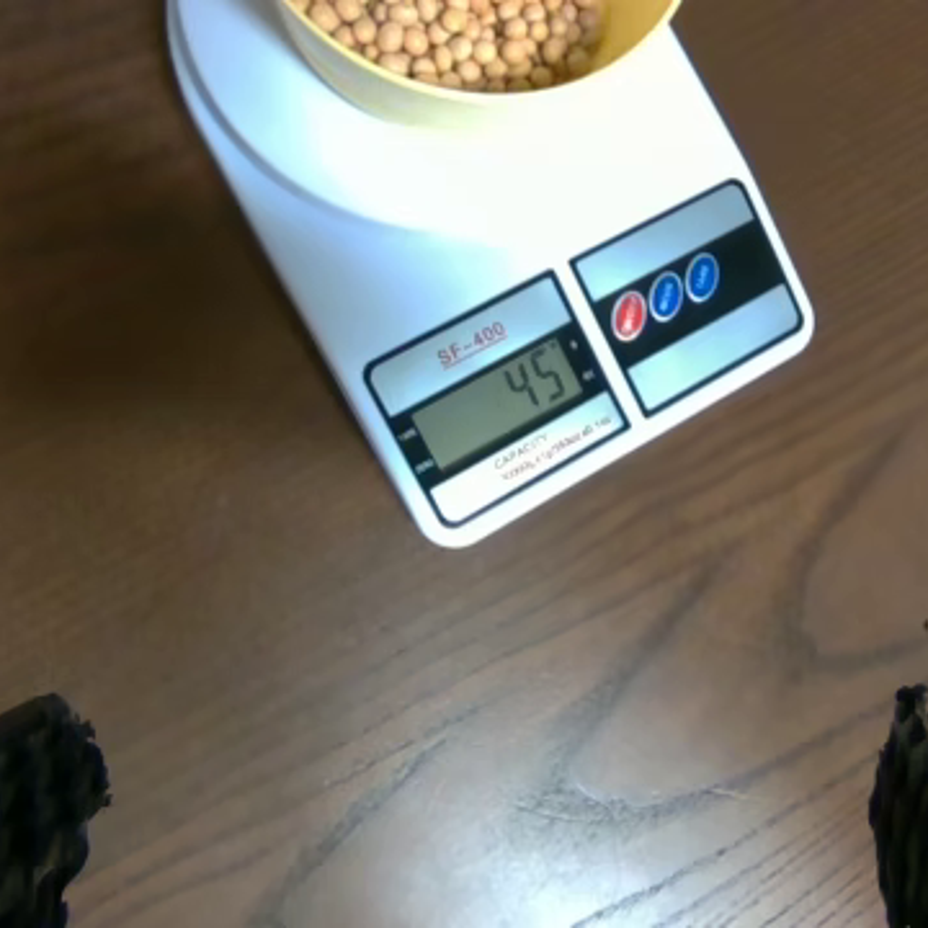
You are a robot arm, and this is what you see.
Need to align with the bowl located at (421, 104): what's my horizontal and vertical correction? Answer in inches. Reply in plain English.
The sideways and vertical offset from the gripper's axis to the bowl is 0.7 inches left and 2.4 inches up.
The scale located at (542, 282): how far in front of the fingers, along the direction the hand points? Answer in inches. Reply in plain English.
Along the tool axis, the scale sits beyond the tool tip by 7.3 inches.
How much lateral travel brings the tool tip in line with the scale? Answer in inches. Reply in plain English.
Laterally, the scale lies away from the gripper tips by 0.6 inches right.
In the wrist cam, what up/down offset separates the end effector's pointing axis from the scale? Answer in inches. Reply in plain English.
For the arm to point straight at the scale, its up/down shift in the gripper's own frame is 0.3 inches up.
